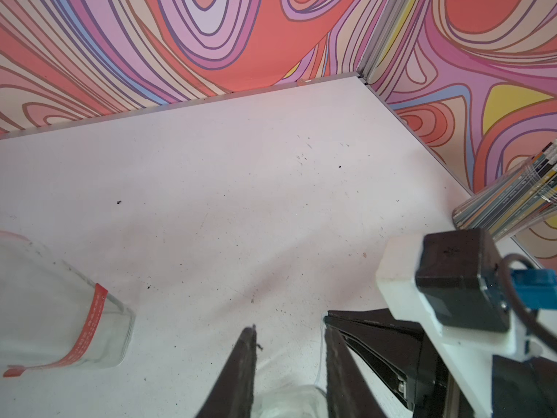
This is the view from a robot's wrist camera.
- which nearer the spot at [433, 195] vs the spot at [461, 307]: the spot at [461, 307]
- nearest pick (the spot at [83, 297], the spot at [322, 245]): the spot at [83, 297]
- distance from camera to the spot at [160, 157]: 400 millimeters
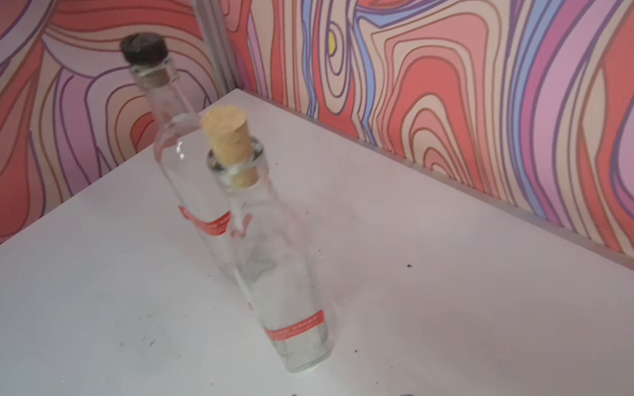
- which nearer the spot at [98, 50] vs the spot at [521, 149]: the spot at [521, 149]
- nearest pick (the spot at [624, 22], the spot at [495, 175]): the spot at [624, 22]
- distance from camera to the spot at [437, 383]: 329 millimeters
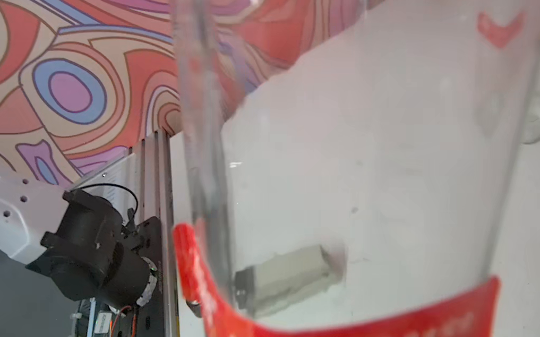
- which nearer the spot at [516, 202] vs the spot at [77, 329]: the spot at [516, 202]
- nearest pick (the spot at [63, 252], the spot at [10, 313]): the spot at [63, 252]
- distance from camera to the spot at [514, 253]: 303 millimeters
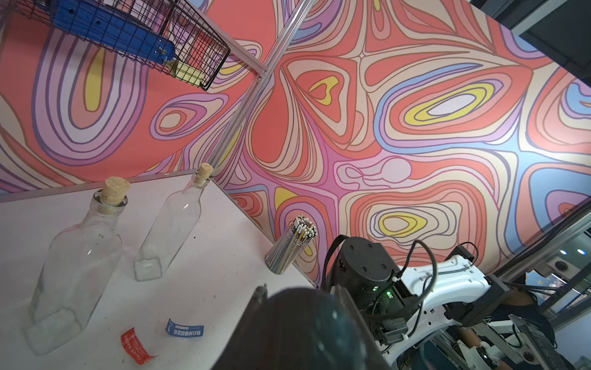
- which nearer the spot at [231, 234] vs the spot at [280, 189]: the spot at [231, 234]
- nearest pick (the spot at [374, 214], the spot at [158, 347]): the spot at [158, 347]
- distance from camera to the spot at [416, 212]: 698 millimeters
